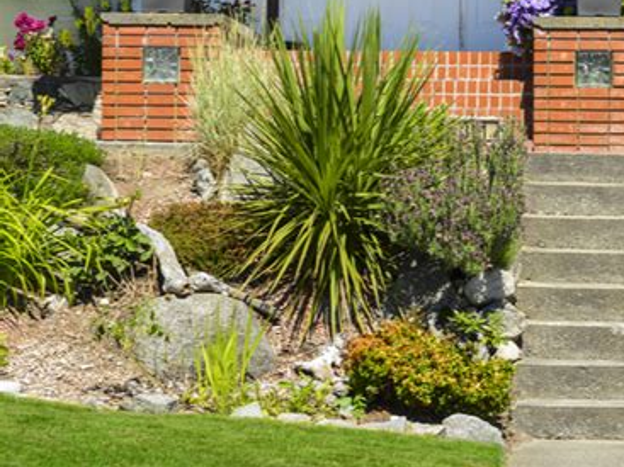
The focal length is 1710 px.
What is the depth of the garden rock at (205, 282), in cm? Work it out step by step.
Opposite edges: (187, 283), (227, 285)
Real size ≈ 22.3 cm
Size in the image = √((227 − 187)² + (285 − 283)²) = 40 px
Depth = focal length × real size ÷ size in the image = 1710 × 22.3 ÷ 40 = 953.3 cm
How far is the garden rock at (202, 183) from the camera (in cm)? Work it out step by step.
Opposite edges: (203, 158), (204, 202)
Real size ≈ 27.9 cm
Size in the image = √((204 − 203)² + (202 − 158)²) = 44 px
Depth = focal length × real size ÷ size in the image = 1710 × 27.9 ÷ 44 = 1084.3 cm
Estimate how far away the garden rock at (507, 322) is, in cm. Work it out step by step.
Opposite edges: (492, 309), (514, 341)
Real size ≈ 21.8 cm
Size in the image = √((514 − 492)² + (341 − 309)²) = 39 px
Depth = focal length × real size ÷ size in the image = 1710 × 21.8 ÷ 39 = 955.8 cm
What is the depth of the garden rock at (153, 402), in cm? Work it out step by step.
Opposite edges: (120, 402), (178, 404)
Real size ≈ 28.8 cm
Size in the image = √((178 − 120)² + (404 − 402)²) = 58 px
Depth = focal length × real size ÷ size in the image = 1710 × 28.8 ÷ 58 = 849.1 cm
